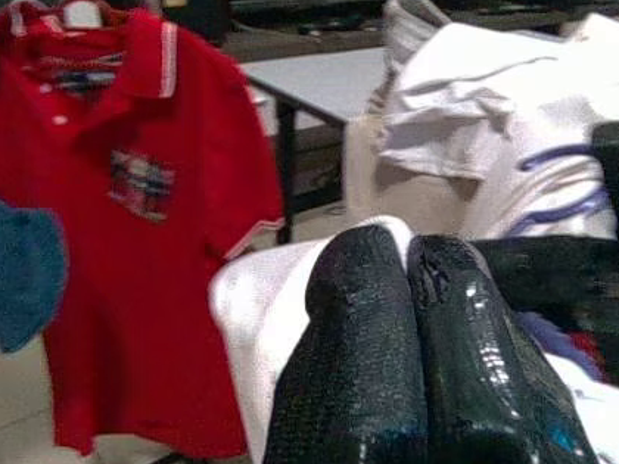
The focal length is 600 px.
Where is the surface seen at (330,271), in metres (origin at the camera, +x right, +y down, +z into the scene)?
(0.003, 0.005, 0.078)

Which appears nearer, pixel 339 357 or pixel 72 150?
pixel 339 357

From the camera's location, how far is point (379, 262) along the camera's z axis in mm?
78

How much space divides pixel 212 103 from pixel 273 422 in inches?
23.66

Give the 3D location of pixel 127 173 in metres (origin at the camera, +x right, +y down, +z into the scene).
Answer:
(-0.215, -0.070, 0.719)

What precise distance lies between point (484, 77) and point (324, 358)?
50.7 centimetres

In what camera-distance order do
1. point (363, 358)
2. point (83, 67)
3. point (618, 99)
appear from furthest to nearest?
point (83, 67) → point (618, 99) → point (363, 358)

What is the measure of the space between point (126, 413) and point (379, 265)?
94.4 centimetres

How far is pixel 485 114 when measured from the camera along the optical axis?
1.685ft

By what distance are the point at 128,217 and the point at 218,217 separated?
0.136 m

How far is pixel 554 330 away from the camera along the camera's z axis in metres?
0.189

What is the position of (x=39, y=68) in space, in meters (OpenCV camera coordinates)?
(-0.304, -0.185, 0.683)

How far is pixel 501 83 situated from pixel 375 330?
0.497 m

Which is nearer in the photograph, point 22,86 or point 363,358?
point 363,358

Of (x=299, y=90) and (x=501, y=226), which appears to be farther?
(x=299, y=90)

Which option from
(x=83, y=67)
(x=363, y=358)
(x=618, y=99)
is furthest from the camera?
(x=83, y=67)

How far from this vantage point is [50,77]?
69.0 cm

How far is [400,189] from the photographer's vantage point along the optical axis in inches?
23.84

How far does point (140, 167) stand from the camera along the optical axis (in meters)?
0.707

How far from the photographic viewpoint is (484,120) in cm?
51.7

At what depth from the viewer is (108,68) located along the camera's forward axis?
670 mm

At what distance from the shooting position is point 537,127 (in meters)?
0.483

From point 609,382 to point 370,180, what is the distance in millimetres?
462
